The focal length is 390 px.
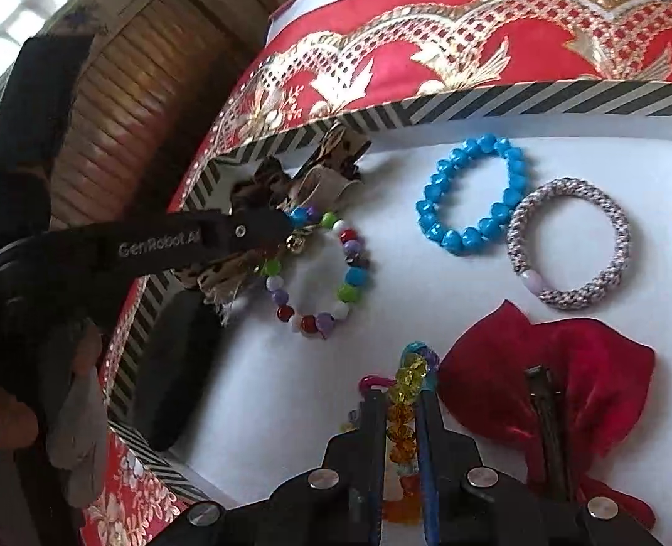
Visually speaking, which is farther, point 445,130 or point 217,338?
point 217,338

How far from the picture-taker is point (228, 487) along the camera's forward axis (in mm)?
191

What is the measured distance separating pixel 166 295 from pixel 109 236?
0.20 metres

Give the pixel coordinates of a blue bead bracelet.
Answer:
(474,196)

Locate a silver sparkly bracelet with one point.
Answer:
(571, 252)

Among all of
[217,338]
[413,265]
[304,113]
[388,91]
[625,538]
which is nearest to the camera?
[625,538]

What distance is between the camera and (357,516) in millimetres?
68

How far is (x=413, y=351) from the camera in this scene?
0.15m

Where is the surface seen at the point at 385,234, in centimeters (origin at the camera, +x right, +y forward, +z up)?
(2.6, 20.3, 2.1)

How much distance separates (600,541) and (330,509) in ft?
0.18

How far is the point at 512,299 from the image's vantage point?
147 millimetres

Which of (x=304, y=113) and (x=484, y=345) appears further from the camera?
(x=304, y=113)

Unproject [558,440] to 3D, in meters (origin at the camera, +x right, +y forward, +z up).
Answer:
(0.066, 0.095, -0.051)

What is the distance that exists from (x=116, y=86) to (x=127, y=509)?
0.52 meters

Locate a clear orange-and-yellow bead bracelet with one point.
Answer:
[405, 425]

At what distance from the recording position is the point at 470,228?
0.16 m

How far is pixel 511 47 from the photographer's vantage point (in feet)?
0.67

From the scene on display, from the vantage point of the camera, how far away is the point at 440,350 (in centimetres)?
15.6

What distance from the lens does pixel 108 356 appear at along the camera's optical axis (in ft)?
1.20

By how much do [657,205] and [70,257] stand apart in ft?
0.70

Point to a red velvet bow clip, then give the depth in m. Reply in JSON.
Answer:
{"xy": [552, 381], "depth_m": 0.104}
